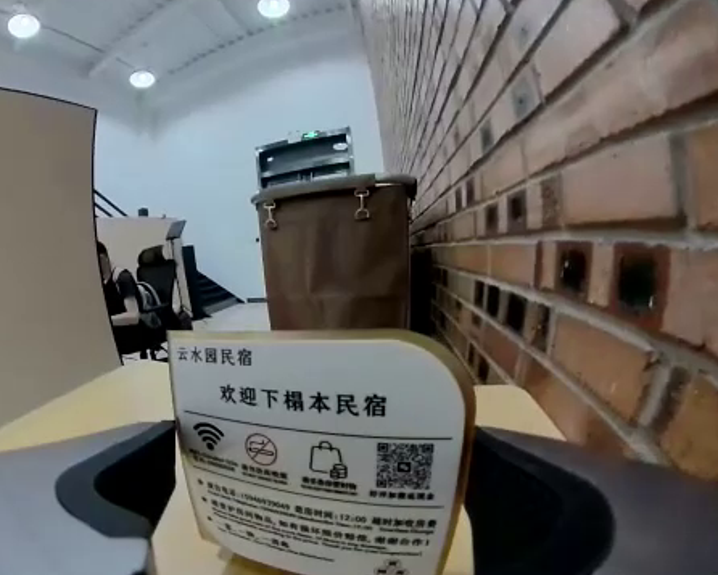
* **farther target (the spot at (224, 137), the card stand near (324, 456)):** spot at (224, 137)
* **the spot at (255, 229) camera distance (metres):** 4.5
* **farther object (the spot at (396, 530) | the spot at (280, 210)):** spot at (280, 210)
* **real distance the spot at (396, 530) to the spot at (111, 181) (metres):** 6.3
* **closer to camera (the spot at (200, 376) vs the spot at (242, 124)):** spot at (200, 376)
